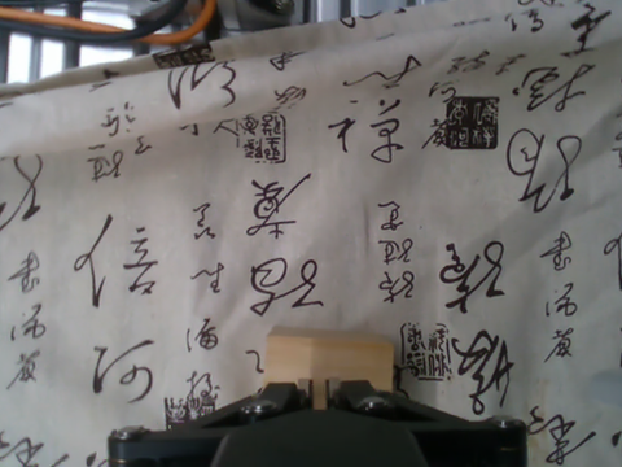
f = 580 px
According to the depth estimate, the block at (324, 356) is 26.9 cm from the camera.
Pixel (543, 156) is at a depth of 33.3 cm.
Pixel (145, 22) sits 33.7 cm from the camera.
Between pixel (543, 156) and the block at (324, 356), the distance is 17.5 cm.
